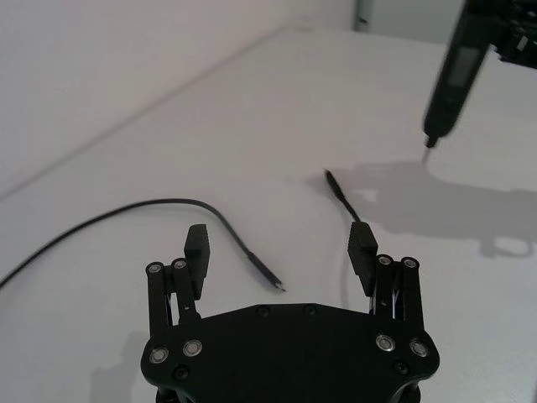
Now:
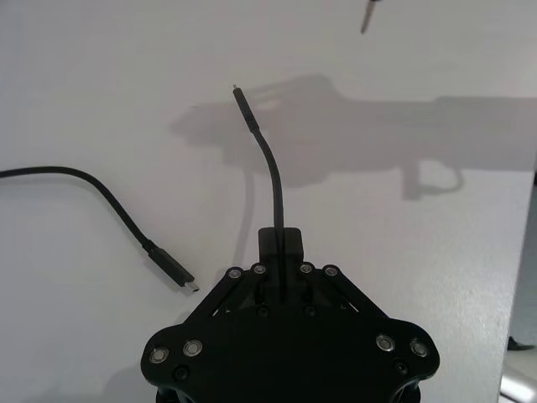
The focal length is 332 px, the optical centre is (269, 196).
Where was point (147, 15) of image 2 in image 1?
[260, 113]
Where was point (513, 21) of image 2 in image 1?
out of view
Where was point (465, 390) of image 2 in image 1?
out of view
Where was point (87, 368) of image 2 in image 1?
hidden
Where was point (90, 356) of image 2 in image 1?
hidden
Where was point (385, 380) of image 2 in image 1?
on the gripper
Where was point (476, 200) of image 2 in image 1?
out of view
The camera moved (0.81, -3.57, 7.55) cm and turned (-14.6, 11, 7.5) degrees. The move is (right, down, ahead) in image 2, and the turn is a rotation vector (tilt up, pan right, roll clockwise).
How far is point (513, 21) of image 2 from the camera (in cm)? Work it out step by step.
Match in image 1: out of view, so can't triangulate
Depth by eye ≈ 36.8 cm
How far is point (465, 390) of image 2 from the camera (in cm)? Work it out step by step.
Match in image 1: out of view, so can't triangulate
Depth by eye ≈ 17.4 cm
